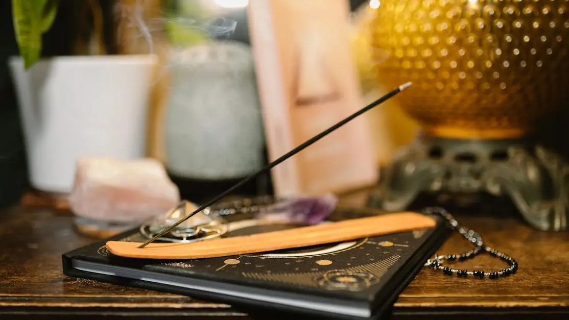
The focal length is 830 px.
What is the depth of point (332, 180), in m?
0.803
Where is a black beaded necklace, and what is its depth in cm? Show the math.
Location: (470, 253)
Edge pixels: (423, 211), (508, 275)
Size in pixels = √((508 - 423)² + (275 - 211)²) = 106 px
Real size ≈ 7.4 cm
Distance from the camera = focal length · real size / size in pixels = 830 · 7.4 / 106 = 57.9 cm
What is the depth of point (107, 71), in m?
0.715
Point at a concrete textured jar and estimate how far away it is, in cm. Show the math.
Location: (213, 113)
Edge pixels: (212, 42), (213, 178)
Size in pixels = √((213 - 212)² + (178 - 42)²) = 136 px
Real size ≈ 13.0 cm
Distance from the camera = focal length · real size / size in pixels = 830 · 13.0 / 136 = 79.3 cm
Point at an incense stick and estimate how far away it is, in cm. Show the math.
Location: (281, 160)
Edge pixels: (140, 246), (409, 82)
Size in pixels = √((409 - 140)² + (246 - 82)²) = 315 px
Real size ≈ 21.2 cm
Distance from the camera = focal length · real size / size in pixels = 830 · 21.2 / 315 = 55.9 cm
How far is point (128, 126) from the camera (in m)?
0.749
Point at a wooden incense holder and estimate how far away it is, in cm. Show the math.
Location: (277, 239)
Edge pixels: (109, 250), (434, 221)
Size in pixels = √((434 - 109)² + (250 - 221)²) = 326 px
Real size ≈ 22.4 cm
Distance from the camera = focal length · real size / size in pixels = 830 · 22.4 / 326 = 57.0 cm
